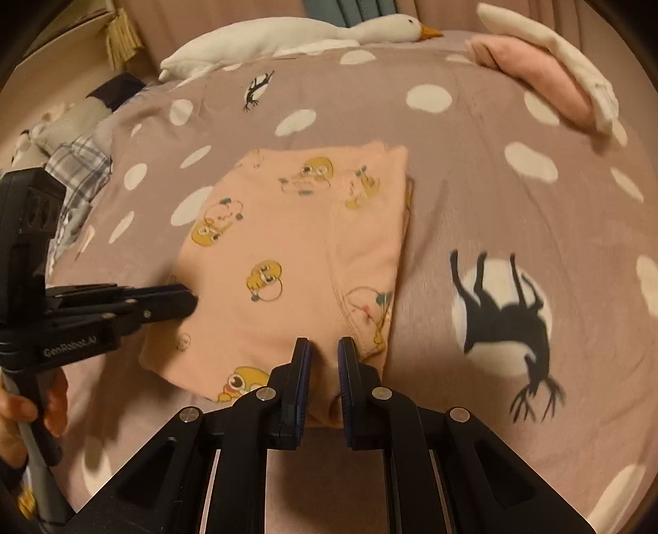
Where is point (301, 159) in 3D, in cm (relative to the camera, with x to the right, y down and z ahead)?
(-2.4, -11.2, 21.2)

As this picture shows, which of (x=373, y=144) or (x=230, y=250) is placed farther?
(x=373, y=144)

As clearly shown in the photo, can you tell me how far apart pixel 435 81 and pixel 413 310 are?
0.36 metres

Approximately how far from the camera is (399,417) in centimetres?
6.5

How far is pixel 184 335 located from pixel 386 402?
13.3cm

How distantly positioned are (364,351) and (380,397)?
42mm

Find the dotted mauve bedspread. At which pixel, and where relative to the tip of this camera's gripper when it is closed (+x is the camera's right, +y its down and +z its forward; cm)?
(472, 197), offset (11.0, -10.2, 3.6)

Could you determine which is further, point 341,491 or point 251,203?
point 251,203

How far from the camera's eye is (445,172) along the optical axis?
0.19m

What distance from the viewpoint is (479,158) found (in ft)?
0.64

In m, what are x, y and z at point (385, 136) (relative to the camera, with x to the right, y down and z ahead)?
(0.065, -0.167, 0.250)

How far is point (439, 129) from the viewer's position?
9.27 inches

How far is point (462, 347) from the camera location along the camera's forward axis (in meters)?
0.12

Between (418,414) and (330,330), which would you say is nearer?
(418,414)

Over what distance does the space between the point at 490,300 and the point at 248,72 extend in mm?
601

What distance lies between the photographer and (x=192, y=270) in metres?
0.17

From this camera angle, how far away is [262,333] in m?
0.13

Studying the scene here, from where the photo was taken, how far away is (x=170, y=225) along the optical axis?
25.9 cm
